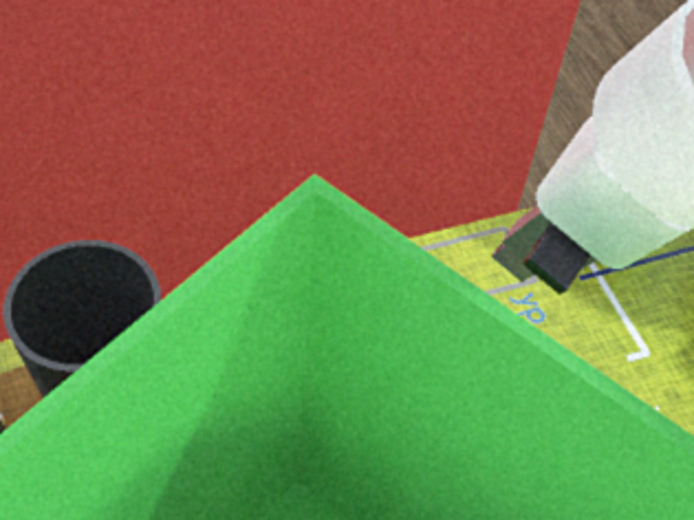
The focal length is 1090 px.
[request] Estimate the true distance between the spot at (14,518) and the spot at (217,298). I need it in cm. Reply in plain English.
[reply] About 9.0 cm apart.
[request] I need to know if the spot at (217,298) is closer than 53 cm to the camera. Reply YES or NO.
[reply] YES
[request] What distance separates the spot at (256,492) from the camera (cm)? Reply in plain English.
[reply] 48.5 cm.
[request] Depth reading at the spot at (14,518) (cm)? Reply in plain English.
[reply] Maybe 31.5 cm.
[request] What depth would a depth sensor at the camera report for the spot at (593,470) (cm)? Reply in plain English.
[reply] It's 34.1 cm away.
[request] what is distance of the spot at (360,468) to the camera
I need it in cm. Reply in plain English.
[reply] 46.2 cm from the camera.
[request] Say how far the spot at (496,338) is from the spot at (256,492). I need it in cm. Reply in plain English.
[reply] My estimate is 19.2 cm.
